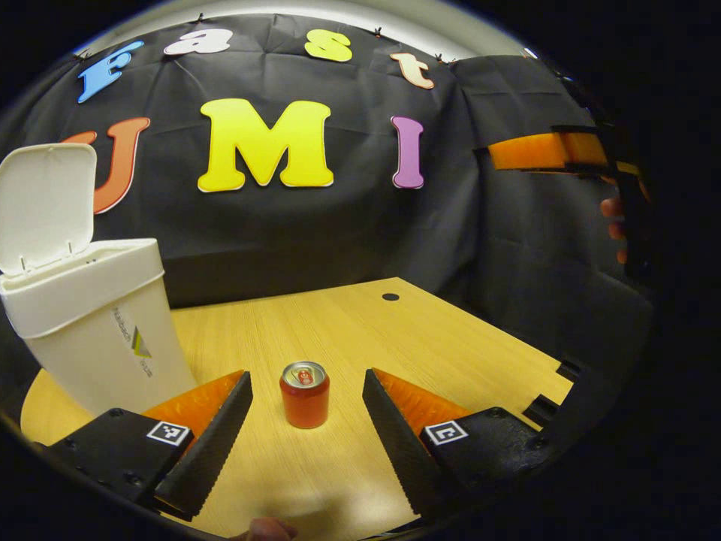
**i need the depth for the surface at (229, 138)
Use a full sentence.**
In camera coordinates, the surface at (229, 138) has a depth of 43.3 centimeters.

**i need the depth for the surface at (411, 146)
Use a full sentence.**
In camera coordinates, the surface at (411, 146) has a depth of 67.9 centimeters.

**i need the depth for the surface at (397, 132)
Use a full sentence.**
In camera coordinates, the surface at (397, 132) has a depth of 64.0 centimeters.

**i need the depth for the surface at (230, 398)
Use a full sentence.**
In camera coordinates, the surface at (230, 398) has a depth of 9.2 centimeters.

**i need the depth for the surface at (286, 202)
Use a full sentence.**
In camera coordinates, the surface at (286, 202) has a depth of 56.1 centimeters.

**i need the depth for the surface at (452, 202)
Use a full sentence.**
In camera coordinates, the surface at (452, 202) has a depth of 82.8 centimeters.

